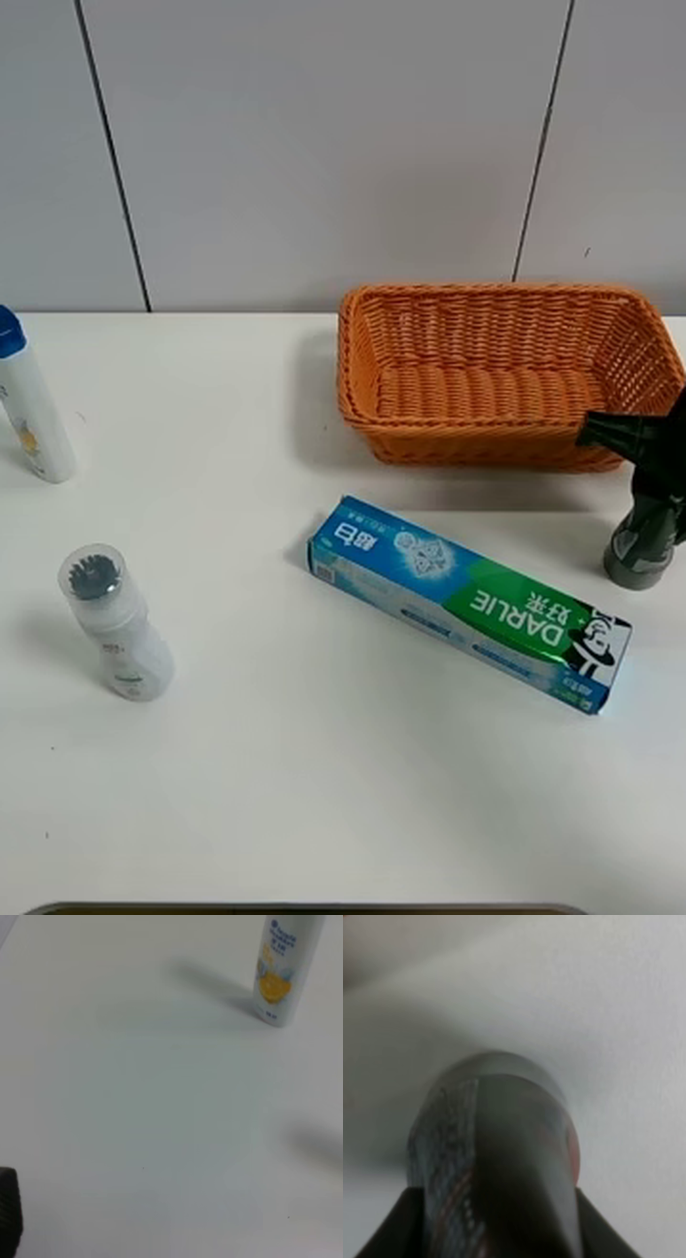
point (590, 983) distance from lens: 6.5 inches
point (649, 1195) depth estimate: 7.3 inches
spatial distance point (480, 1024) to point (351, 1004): 1.6 inches
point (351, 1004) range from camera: 6.6 inches
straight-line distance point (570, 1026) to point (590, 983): 0.5 inches
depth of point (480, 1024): 6.6 inches
